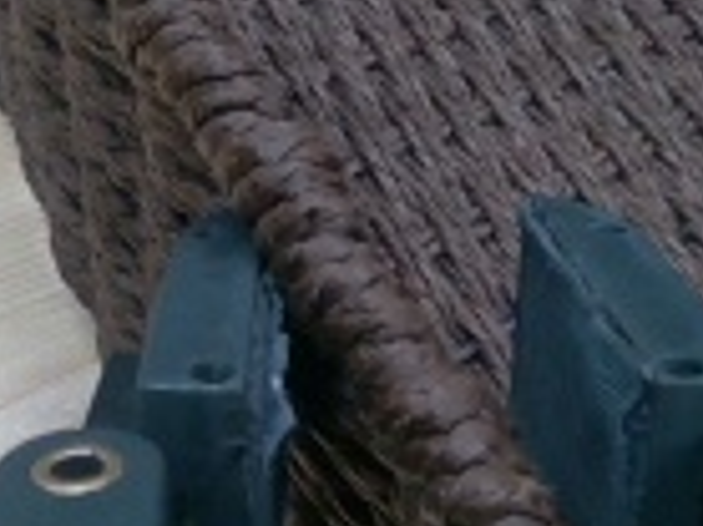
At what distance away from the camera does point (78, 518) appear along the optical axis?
65 mm

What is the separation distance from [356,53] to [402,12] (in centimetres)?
1.7

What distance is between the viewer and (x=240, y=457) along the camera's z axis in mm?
75

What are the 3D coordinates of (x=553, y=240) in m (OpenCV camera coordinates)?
(0.017, -0.002, 0.095)

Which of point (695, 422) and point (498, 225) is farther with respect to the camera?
point (498, 225)

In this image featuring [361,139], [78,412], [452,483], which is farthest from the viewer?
[361,139]

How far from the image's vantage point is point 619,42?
250 millimetres

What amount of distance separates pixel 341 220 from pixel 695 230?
5.82 inches

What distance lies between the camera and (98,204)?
170mm

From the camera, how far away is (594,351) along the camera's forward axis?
0.084m

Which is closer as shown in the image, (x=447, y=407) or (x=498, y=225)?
(x=447, y=407)

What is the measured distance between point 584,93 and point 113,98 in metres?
0.129

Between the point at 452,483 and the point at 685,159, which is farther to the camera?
the point at 685,159

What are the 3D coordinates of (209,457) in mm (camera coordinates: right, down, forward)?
(-10, 13, 75)

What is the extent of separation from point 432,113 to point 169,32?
0.136 meters

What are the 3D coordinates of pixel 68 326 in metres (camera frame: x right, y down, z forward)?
(-0.056, 0.013, 0.216)

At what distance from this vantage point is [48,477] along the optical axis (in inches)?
2.72

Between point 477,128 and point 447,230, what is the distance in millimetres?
27

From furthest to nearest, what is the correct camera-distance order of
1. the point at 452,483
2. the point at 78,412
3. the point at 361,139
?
1. the point at 361,139
2. the point at 78,412
3. the point at 452,483

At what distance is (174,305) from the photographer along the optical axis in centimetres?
8.4

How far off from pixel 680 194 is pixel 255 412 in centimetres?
16.9

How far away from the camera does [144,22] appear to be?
106mm

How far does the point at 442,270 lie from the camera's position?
21.4 centimetres
